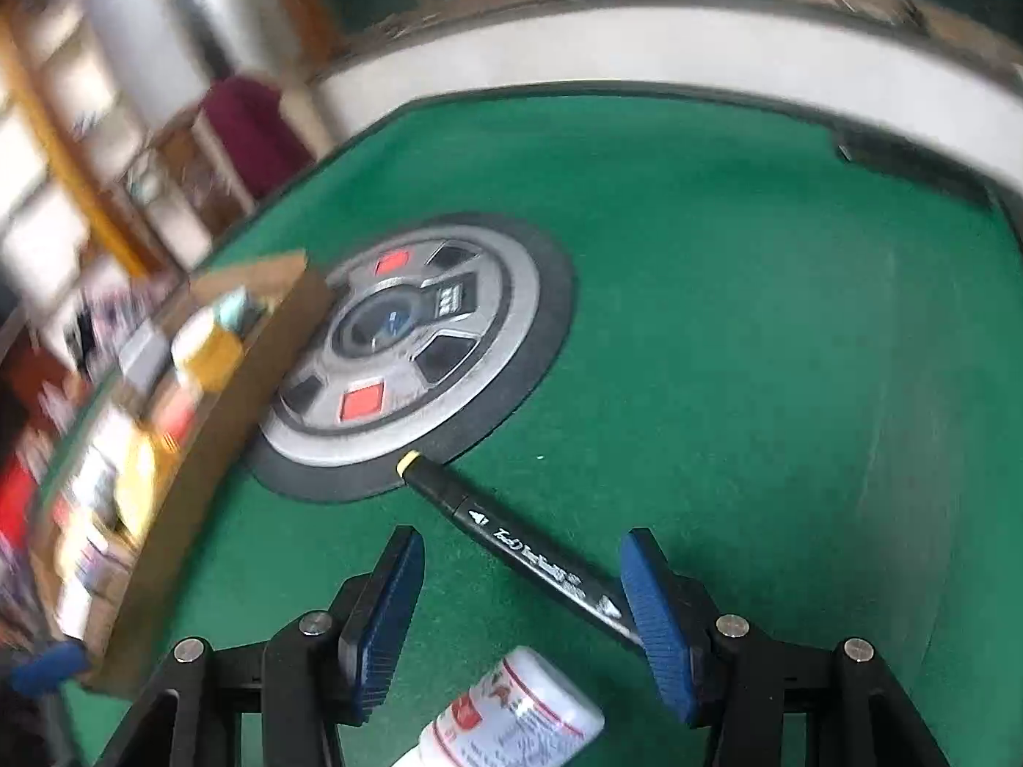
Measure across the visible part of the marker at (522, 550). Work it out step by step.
Real span ~ 1.5 cm
Edges: (512, 566), (537, 529)
Span in the image = sqrt((537 - 512)**2 + (566 - 529)**2) = 45 px
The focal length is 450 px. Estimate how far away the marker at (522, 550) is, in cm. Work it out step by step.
Distance = focal length * real span / span in the image = 450 * 1.5 / 45 = 15.0 cm
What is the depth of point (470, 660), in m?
0.135
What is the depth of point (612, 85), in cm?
41.8
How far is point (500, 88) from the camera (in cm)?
52.2
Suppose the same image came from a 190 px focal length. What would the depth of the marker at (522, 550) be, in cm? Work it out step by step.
Distance = focal length * real span / span in the image = 190 * 1.5 / 45 = 6.3 cm
